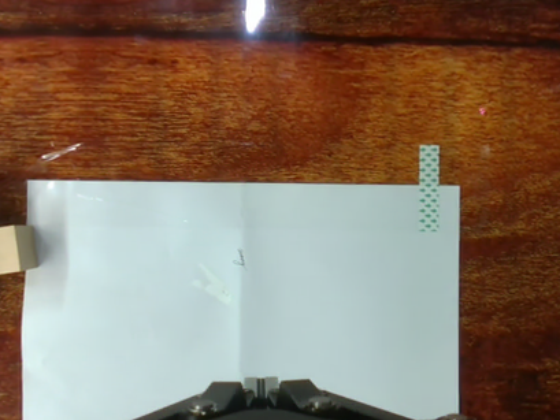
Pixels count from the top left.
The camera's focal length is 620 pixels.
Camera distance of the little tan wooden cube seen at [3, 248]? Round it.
Close to 16 in.
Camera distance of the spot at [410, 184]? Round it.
Close to 17 in.
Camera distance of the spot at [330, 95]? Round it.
Close to 17 in.
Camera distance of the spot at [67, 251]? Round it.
Close to 17 in.
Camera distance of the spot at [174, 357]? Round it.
Close to 17 in.
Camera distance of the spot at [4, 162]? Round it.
Close to 17 in.
